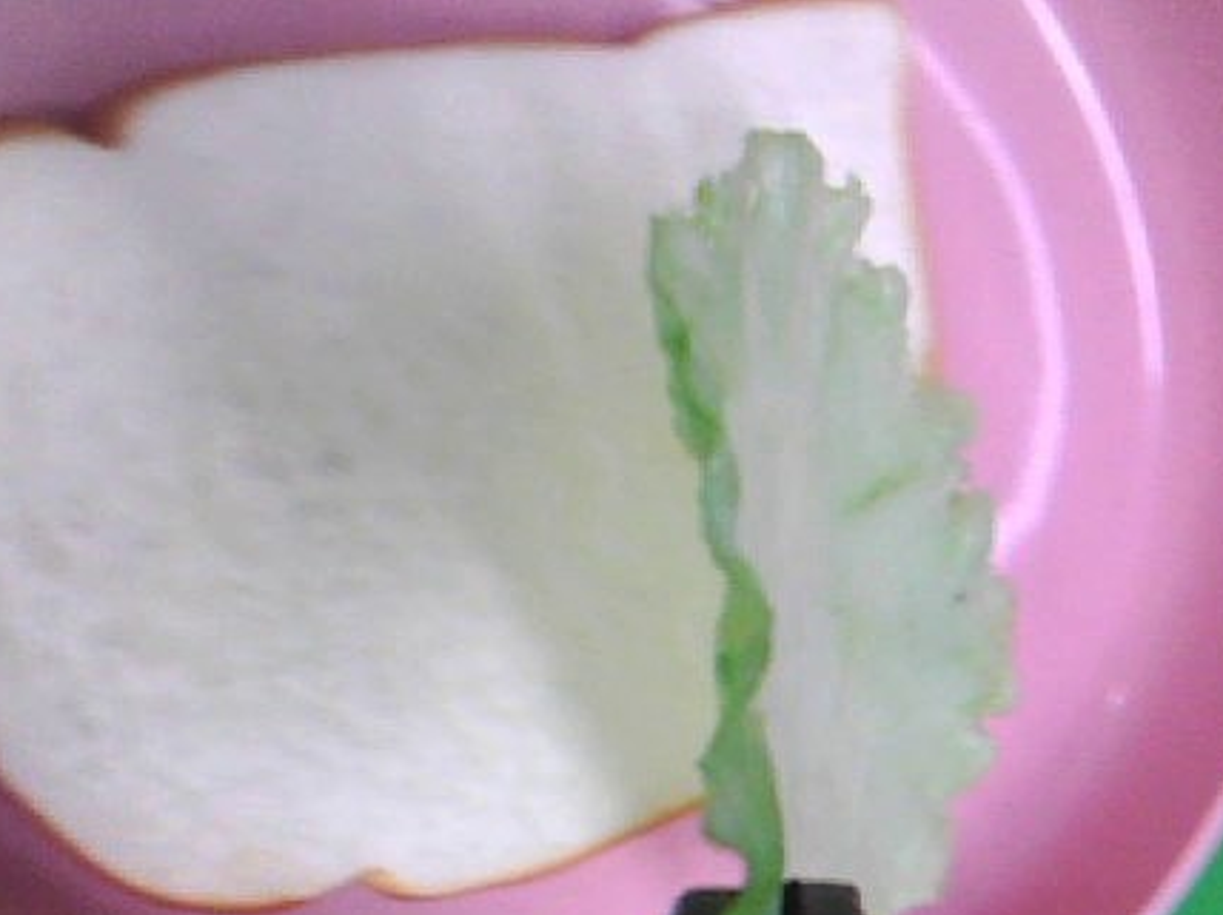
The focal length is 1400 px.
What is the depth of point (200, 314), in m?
0.155
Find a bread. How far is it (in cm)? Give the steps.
Location: (309, 508)
Opposite edges: (361, 57), (454, 890)
Size in the image = sqrt((454 - 361)^2 + (890 - 57)^2) = 838 px
Actual size ≈ 10.0 cm
Distance from the camera = focal length * actual size / size in the image = 1400 * 10.0 / 838 = 16.7 cm
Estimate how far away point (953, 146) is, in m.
0.206
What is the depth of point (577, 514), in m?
0.174
